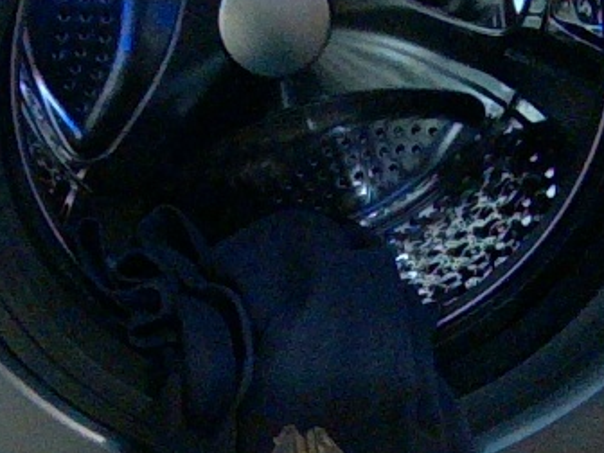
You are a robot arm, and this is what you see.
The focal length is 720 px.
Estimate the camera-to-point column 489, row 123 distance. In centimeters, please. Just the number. 79.4
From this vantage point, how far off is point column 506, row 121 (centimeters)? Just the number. 78.5
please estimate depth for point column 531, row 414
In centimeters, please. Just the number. 40.9
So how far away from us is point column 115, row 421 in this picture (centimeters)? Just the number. 37.8
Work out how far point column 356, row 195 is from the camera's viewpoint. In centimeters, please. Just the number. 81.1
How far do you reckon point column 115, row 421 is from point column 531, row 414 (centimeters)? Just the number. 23.3
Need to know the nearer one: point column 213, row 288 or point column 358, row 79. point column 213, row 288
